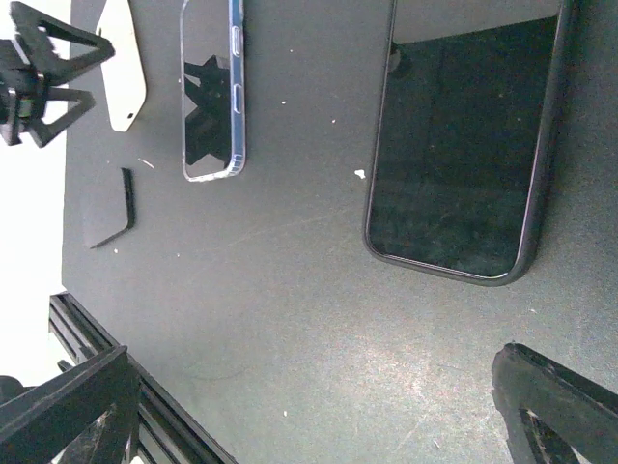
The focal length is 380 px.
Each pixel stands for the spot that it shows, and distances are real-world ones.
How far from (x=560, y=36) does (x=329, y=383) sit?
0.195 metres

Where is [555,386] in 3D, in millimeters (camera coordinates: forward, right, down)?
(70, 47, 29)

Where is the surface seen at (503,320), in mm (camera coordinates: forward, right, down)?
(153, 81, 36)

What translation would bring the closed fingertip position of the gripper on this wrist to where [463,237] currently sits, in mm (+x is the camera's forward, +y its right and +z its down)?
(59, 63, -32)

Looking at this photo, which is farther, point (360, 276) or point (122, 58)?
point (122, 58)

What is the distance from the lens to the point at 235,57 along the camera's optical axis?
0.266m

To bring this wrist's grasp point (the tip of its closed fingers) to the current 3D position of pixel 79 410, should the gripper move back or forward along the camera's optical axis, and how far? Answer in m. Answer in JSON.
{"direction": "back", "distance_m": 0.024}

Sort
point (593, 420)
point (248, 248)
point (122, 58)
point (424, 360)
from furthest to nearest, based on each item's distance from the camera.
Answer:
point (122, 58), point (248, 248), point (424, 360), point (593, 420)

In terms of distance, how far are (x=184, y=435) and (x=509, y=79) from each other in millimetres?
373

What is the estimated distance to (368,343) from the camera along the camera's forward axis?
0.655 ft

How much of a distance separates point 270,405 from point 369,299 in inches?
4.55

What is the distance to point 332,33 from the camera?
0.701 feet

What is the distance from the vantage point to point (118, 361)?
8.5 centimetres

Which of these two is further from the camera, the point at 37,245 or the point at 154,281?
the point at 37,245

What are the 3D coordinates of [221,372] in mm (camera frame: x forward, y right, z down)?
(299, -66, 110)

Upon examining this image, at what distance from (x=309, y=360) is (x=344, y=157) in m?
0.123

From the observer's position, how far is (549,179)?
0.141 m

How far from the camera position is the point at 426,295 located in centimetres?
17.7

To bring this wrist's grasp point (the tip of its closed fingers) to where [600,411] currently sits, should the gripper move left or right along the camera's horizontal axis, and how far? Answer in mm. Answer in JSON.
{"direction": "right", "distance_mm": 45}

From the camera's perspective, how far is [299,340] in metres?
0.236

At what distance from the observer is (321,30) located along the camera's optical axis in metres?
0.220

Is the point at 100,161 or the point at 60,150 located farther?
the point at 60,150

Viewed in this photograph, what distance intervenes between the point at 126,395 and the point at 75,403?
19 millimetres

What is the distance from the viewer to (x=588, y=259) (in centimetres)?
13.3

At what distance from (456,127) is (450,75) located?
0.023m

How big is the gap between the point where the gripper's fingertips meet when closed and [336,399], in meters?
0.136

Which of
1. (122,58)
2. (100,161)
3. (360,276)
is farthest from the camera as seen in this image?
(100,161)
